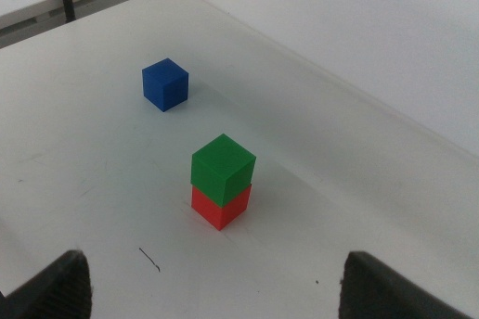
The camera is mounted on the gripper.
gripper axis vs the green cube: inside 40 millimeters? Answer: No.
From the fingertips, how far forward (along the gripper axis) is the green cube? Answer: 320 millimeters.
